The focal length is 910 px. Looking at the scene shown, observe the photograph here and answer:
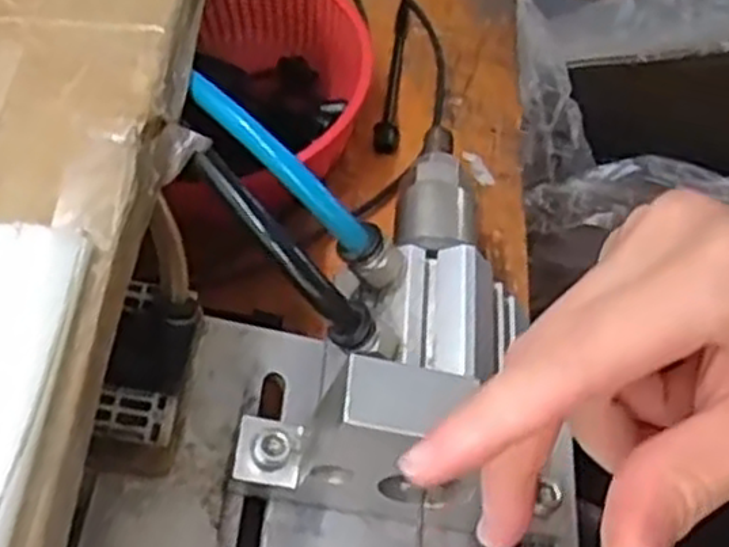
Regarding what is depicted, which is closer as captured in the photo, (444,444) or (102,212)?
(444,444)

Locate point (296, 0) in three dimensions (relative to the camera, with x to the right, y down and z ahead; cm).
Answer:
(-3.3, -13.3, 43.3)

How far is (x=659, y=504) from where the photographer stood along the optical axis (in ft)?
0.598

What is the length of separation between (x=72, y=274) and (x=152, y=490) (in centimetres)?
9.5

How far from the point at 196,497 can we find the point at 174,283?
2.58 inches

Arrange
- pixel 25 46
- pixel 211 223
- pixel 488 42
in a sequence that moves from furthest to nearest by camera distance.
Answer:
pixel 488 42
pixel 211 223
pixel 25 46

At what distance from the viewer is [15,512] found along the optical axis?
18.7 centimetres

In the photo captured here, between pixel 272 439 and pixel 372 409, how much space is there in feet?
0.177

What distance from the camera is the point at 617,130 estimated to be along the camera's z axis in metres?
0.988

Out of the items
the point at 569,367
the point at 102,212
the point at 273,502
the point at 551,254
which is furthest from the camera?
the point at 551,254

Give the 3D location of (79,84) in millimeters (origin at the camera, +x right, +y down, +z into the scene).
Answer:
(-79, -53, 251)

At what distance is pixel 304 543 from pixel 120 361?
7.9cm

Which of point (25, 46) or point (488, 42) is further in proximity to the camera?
point (488, 42)

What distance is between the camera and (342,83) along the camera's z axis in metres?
0.429

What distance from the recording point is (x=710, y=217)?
19.5 cm

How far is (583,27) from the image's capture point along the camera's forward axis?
0.980 m

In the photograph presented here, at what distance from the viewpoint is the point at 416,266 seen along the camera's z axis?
11.00 inches

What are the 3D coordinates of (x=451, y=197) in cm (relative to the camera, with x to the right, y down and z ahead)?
(3.0, -2.7, 31.5)

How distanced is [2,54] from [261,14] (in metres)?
0.206

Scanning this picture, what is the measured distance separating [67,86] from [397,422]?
5.08 inches

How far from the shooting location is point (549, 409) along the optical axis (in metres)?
0.188

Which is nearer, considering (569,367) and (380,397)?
(569,367)

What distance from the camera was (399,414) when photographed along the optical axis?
24.2 cm
